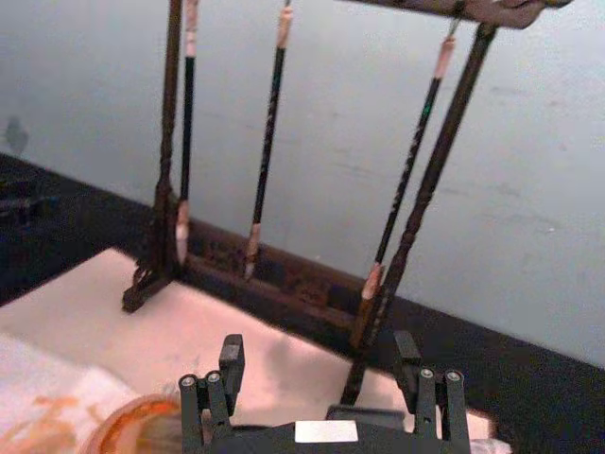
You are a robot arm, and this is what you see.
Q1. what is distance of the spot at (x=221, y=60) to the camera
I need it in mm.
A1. 502 millimetres

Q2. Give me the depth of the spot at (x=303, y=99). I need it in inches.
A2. 19.0 inches

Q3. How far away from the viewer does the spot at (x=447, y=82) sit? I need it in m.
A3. 0.417 metres

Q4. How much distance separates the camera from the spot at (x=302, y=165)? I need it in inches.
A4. 20.4 inches

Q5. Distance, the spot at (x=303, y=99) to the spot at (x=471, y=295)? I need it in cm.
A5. 34.3 centimetres

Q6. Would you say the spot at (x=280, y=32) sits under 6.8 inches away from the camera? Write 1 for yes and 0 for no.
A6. 0

